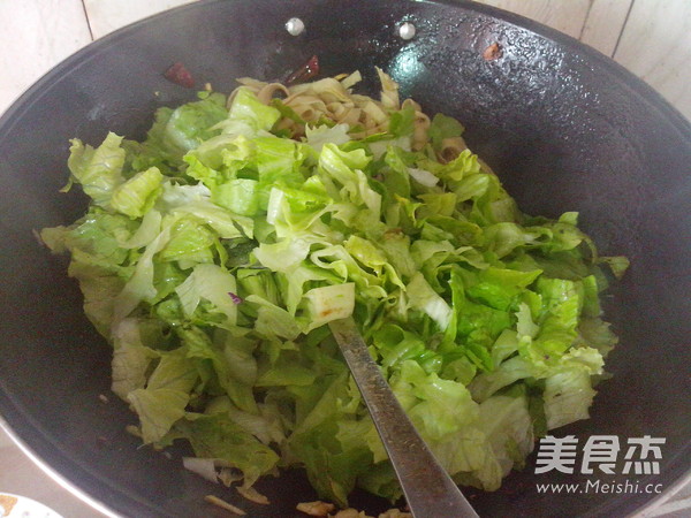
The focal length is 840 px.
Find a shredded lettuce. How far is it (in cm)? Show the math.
Location: (313, 257)
Endpoints: (46, 229), (604, 353)
Apparent size = sqrt((604 - 46)^2 + (353 - 229)^2) = 572 px
True size: about 25.0 cm
Depth = focal length * true size / apparent size = 840 * 25.0 / 572 = 36.7 cm
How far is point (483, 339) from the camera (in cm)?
36.4
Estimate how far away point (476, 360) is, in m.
0.36
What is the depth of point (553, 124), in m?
0.43
